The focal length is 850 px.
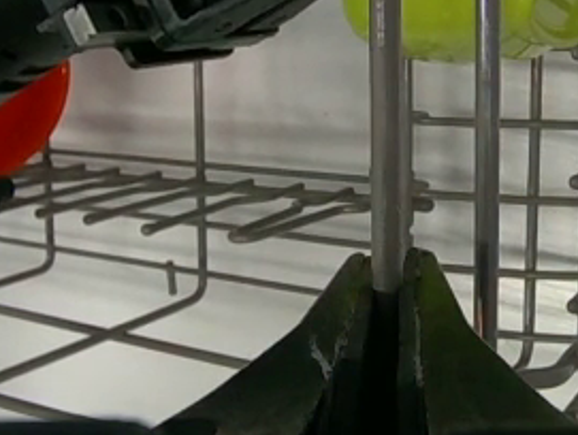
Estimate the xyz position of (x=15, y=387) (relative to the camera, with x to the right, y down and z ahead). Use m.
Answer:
(-0.170, 0.106, 0.573)

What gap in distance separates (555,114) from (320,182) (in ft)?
0.379

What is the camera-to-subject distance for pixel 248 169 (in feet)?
1.349

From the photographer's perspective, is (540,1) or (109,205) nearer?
(540,1)

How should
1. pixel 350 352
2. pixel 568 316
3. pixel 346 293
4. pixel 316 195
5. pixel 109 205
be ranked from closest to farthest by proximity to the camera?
pixel 350 352, pixel 346 293, pixel 568 316, pixel 316 195, pixel 109 205

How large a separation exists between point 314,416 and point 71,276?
0.454 m

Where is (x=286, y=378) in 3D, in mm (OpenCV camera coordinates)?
(0, 17, 92)

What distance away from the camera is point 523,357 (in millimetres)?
353

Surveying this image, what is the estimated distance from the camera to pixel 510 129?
33.7 cm

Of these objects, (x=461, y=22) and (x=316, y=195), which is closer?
(x=461, y=22)

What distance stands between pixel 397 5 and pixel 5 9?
155 mm

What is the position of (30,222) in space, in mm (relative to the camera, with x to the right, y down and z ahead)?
(-148, 2, 520)

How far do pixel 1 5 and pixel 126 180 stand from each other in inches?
8.78

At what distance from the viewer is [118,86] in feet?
1.485

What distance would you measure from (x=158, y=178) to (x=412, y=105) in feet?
0.507

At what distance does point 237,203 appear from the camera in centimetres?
38.7

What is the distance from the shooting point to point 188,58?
0.785ft

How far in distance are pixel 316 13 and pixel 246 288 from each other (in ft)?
0.489

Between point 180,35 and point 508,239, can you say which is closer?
point 180,35

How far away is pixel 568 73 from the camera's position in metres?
0.320

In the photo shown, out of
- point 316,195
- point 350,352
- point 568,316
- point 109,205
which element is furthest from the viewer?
point 109,205

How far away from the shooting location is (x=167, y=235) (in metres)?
0.462

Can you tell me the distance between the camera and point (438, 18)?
0.688 ft
